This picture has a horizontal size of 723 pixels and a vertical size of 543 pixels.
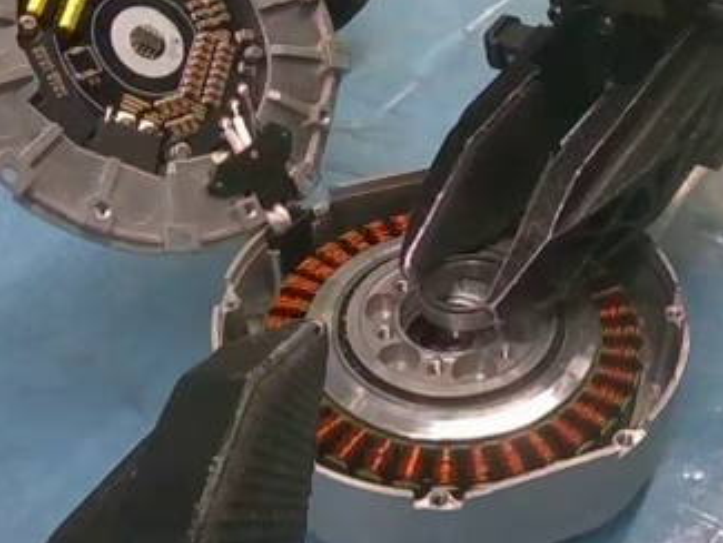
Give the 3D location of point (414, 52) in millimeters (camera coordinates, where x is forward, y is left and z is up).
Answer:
(319, -20, 80)

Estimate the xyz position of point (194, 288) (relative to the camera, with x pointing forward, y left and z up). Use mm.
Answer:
(231, 42, -5)

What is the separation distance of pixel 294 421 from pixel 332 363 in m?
0.078

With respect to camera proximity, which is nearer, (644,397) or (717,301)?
(644,397)

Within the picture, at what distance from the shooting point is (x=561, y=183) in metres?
0.166

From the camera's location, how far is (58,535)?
0.231ft

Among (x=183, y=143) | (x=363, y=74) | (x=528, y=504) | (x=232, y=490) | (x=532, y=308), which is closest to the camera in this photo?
(x=232, y=490)

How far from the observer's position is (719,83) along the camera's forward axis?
0.562ft

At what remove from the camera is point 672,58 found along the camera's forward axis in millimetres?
169

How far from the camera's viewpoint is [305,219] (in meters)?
0.199

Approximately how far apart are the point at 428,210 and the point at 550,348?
0.037 metres

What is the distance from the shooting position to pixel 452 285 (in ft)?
0.583

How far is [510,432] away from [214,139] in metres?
0.093

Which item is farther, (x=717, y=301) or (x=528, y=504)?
(x=717, y=301)

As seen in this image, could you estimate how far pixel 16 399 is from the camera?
0.208 metres

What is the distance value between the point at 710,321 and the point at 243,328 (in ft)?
0.367

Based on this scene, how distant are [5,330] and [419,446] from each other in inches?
4.76

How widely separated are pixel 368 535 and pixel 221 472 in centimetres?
9.1

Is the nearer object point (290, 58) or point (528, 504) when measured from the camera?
point (528, 504)

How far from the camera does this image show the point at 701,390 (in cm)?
19.0

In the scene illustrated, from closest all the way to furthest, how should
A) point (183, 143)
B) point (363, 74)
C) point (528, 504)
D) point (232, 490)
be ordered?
point (232, 490)
point (528, 504)
point (183, 143)
point (363, 74)

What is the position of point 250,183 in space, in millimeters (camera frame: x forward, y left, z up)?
(193, 23, 19)

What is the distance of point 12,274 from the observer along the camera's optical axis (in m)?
0.242
